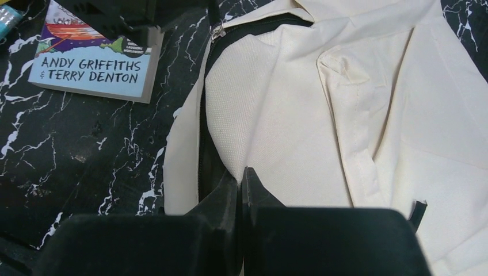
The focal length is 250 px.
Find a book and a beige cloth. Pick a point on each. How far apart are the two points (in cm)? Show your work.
Book: pixel (87, 64), depth ~ 27.6 cm
Beige cloth: pixel (348, 98), depth ~ 25.0 cm
Gap across the image ~ 28.4 cm
Depth gap = 27.6 - 25.0 = 2.6 cm
Straight-line distance = sqrt(gap across the image**2 + depth gap**2) = sqrt(28.4**2 + 2.6**2) = 28.5 cm
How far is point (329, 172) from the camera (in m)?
0.243
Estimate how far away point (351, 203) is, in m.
0.249
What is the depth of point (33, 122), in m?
0.286
